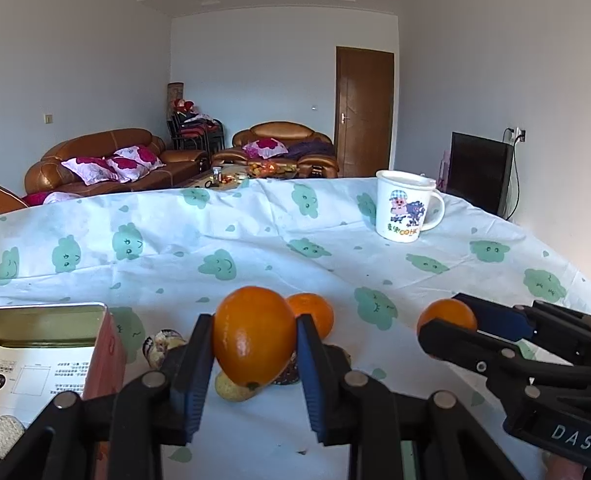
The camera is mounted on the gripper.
Need the camera-distance difference: the point at (296,184) minus the point at (3,300). Give it in feet. Number only.
1.0

Need the camera-distance difference: the point at (215,133) minus the point at (448,234). Give it in feet. Number only.
11.7

How much distance separates the camera from the point at (408,59)? Give it in feet. Number only.
11.0

how far is it the point at (215,133) to the point at (3,300)
Give it in feet. Number only.
13.8

the depth at the point at (161,6)? Give it in feet. Number only.
10.1

I want to know how far the point at (229,159) is from the camera. Give it in feet. Number only.
11.4

